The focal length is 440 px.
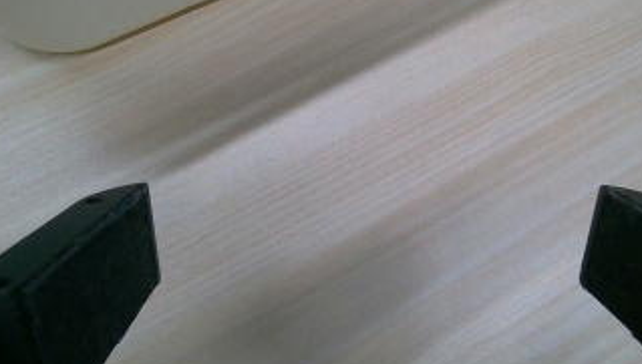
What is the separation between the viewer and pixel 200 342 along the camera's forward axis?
0.13m

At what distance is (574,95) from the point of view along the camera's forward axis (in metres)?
0.16

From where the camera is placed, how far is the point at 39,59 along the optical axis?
14.4 cm

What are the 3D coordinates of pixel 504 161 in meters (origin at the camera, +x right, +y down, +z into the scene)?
(0.063, -0.007, 0.148)

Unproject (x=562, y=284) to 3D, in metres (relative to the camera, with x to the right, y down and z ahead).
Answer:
(0.080, 0.034, 0.139)

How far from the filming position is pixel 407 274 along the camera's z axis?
0.14 m

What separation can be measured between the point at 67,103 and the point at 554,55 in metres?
0.17

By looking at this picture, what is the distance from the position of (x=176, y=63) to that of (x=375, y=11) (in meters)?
0.07

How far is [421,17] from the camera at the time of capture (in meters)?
0.16

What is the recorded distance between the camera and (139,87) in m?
0.14

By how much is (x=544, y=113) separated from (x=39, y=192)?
0.552ft

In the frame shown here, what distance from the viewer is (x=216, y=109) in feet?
0.48

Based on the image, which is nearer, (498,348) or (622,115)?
(498,348)

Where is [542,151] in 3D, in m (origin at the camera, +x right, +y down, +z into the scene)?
(0.078, -0.011, 0.150)

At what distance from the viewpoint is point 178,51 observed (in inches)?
5.84

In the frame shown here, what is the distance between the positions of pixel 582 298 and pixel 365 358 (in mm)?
76

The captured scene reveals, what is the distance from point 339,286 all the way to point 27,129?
107 mm

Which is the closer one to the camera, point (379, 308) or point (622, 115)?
point (379, 308)

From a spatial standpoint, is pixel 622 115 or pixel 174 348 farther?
pixel 622 115

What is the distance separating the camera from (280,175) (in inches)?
5.57

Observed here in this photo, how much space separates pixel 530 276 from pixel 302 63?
104mm
